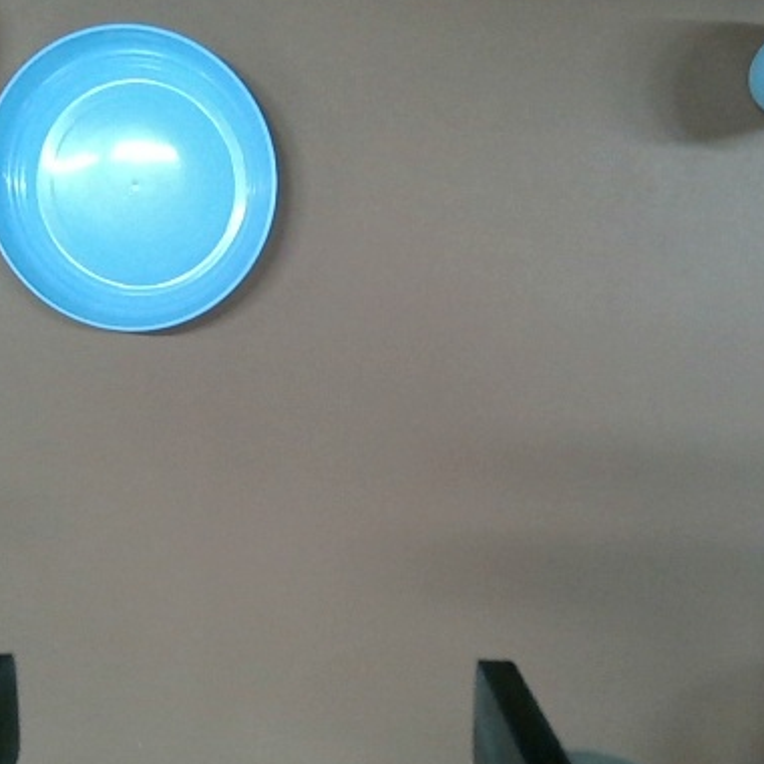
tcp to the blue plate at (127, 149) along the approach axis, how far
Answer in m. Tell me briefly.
0.39 meters ahead.
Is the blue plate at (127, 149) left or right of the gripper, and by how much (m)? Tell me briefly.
Should be 0.11 meters to the left.
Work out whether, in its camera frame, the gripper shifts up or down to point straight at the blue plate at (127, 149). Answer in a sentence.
The gripper should go up.
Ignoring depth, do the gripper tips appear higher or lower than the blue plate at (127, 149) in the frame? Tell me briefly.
The gripper tips are lower in the frame.
